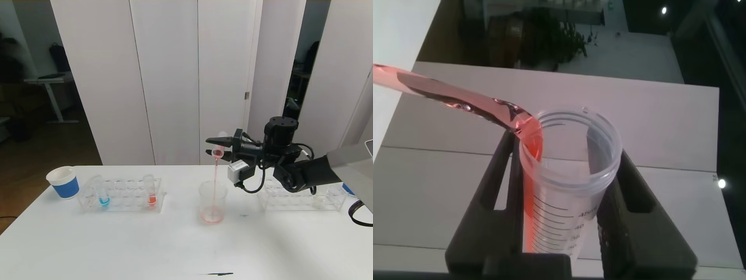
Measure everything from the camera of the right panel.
Can you measure point column 671, row 36 to point column 493, row 80? (in metres) Round it. Answer: 4.9
From this vantage point, how far off is point column 588, row 46? (in metres) Round it. Answer: 4.6
Which of point column 464, row 61 and point column 491, row 129 is the camera farther from? Answer: point column 464, row 61
Which of point column 493, row 80 and point column 741, row 85 is at the greater distance from the camera? Answer: point column 741, row 85
